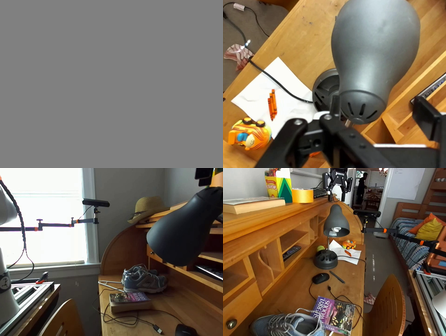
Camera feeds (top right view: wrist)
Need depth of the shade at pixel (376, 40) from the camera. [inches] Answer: 7.7
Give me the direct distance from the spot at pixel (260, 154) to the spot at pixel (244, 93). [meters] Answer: 0.228
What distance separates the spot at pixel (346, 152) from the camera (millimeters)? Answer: 89
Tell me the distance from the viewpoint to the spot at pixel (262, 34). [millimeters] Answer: 1259
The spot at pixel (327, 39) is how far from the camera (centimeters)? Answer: 56.1
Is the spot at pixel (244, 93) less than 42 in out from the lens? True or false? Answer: True
